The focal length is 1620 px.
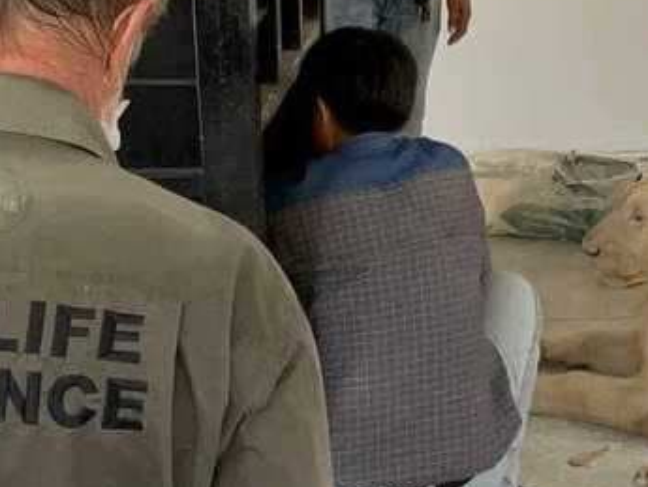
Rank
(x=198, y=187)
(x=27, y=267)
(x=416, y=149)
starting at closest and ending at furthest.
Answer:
(x=27, y=267)
(x=198, y=187)
(x=416, y=149)

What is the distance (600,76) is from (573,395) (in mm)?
2030

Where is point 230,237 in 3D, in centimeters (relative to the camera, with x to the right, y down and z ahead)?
(-7, 0, 129)

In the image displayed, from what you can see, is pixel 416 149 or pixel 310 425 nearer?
pixel 310 425

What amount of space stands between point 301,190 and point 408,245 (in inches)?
8.3

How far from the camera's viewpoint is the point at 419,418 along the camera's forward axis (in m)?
2.91

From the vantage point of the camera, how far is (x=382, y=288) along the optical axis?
112 inches

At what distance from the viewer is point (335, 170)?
110 inches

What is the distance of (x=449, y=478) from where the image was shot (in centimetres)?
299

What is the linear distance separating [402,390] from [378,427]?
8cm

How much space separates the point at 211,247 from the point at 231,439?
15 cm

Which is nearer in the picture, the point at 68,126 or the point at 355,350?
the point at 68,126

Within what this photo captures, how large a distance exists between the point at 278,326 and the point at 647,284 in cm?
261

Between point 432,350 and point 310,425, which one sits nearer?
point 310,425

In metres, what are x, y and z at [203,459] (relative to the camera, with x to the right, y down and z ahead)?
(-0.09, 0.17, 1.29)

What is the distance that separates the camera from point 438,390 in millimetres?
2909

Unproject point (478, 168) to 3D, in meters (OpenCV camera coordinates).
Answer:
(0.52, -0.25, 5.40)

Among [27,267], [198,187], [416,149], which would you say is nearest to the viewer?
[27,267]

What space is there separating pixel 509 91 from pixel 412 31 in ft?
4.91

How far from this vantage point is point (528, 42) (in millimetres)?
5526

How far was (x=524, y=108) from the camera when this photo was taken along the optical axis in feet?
18.4

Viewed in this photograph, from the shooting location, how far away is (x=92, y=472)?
49.9 inches

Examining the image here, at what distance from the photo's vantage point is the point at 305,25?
3264 mm
